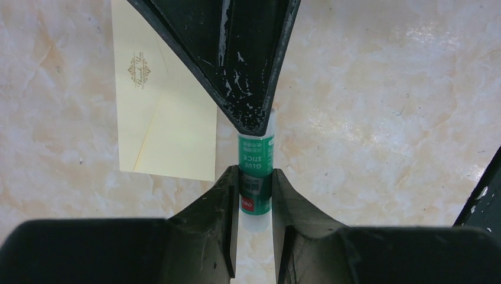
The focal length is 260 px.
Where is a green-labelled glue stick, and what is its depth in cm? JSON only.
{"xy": [254, 146], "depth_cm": 12.7}
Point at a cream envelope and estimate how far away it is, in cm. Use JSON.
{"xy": [166, 106], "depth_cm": 26.2}
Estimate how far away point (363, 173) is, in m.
0.25
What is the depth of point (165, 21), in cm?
9.2
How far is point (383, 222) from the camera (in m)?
0.26
